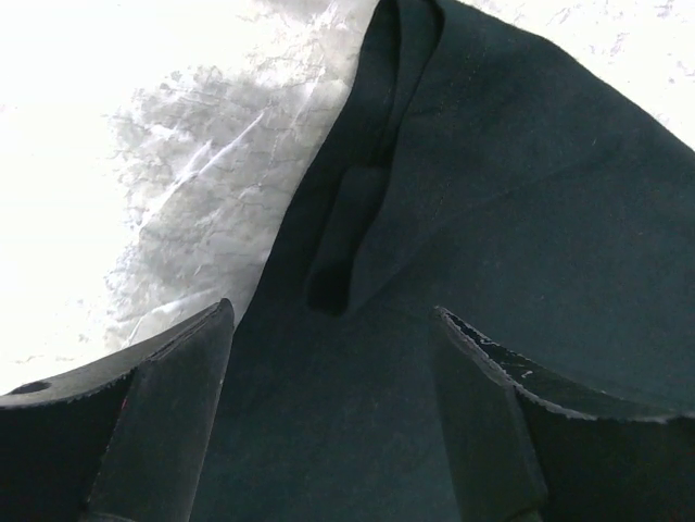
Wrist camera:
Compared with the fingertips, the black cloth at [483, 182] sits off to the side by 6 cm right.
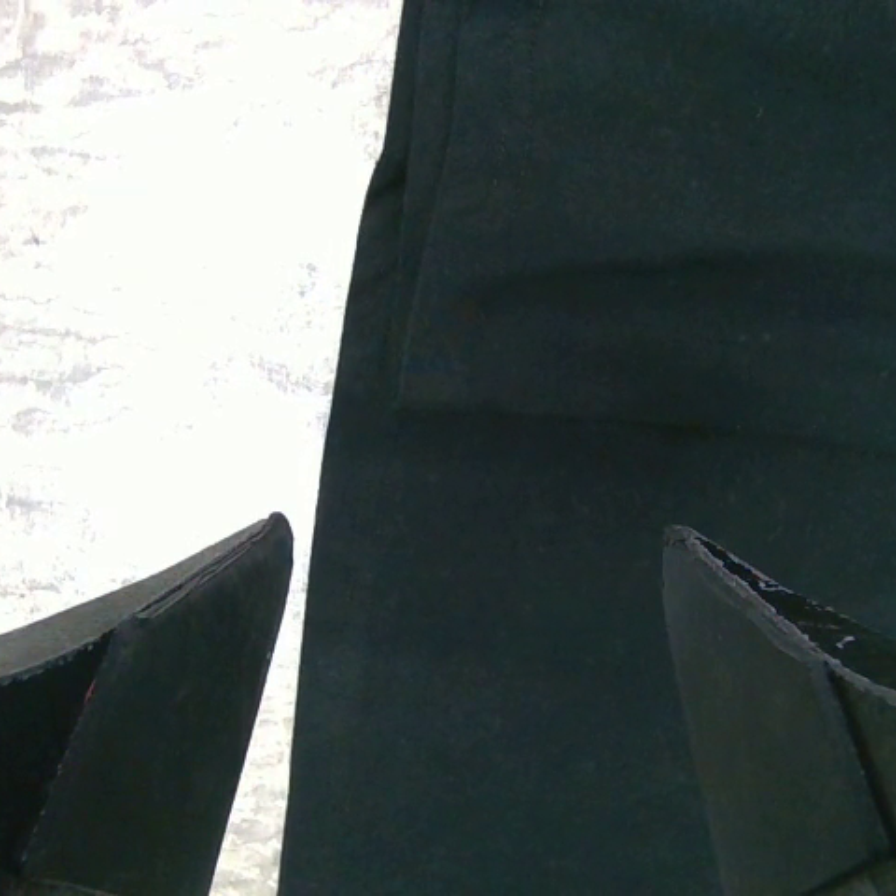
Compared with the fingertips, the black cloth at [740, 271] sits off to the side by 8 cm right.
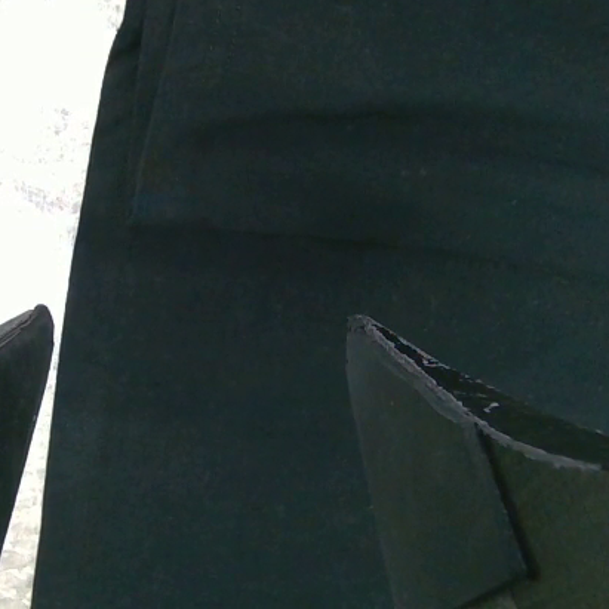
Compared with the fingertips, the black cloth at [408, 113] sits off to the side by 8 cm right.
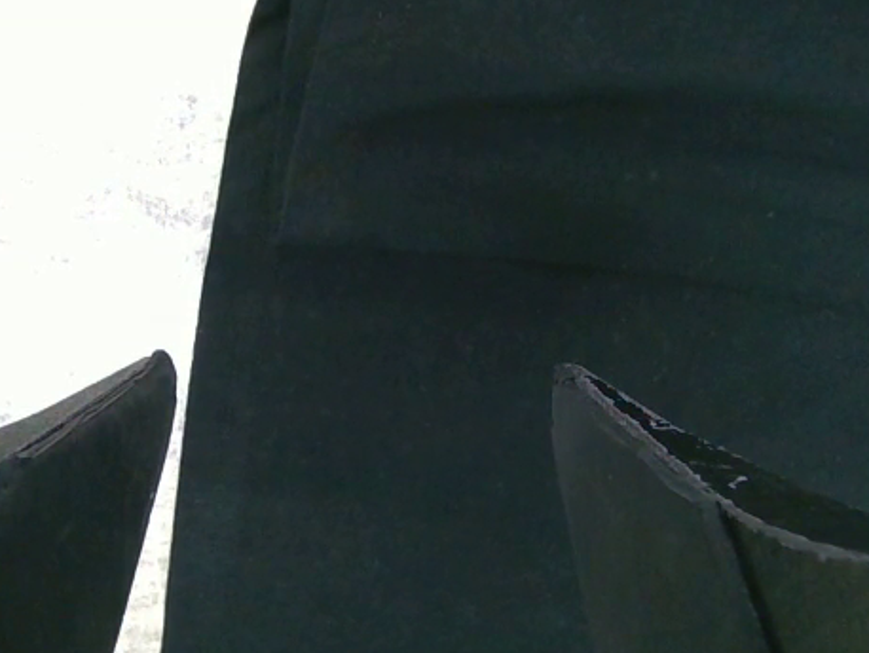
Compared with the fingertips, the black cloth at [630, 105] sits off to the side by 8 cm right.
